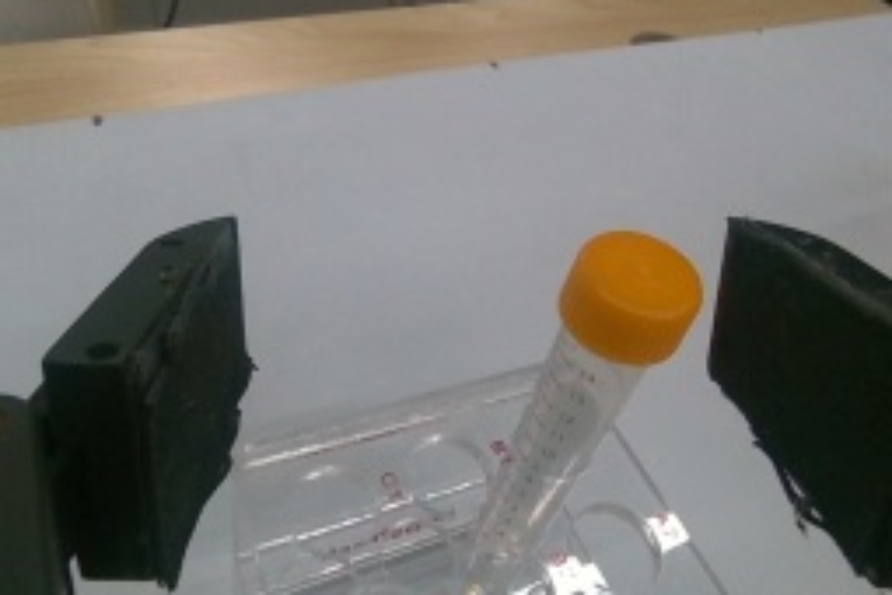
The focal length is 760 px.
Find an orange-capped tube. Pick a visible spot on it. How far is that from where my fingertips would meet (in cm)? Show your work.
Where the fingertips would meet: at (469, 273), depth: about 11.2 cm
Orange-capped tube: at (571, 390), depth: about 13.2 cm
Ahead = object depth - fingertip depth = 13.2 - 11.2 = 2.0 cm
Right of the fingertips: about 2.0 cm
Down from the fingertips: about 2.1 cm
Total distance = sqrt(ahead^2 + right^2 + down^2) = sqrt(2.0^2 + 2.0^2 + 2.1^2) = 3.5 cm
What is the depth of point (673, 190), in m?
0.345
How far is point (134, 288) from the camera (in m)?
0.082
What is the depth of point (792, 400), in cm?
8.9
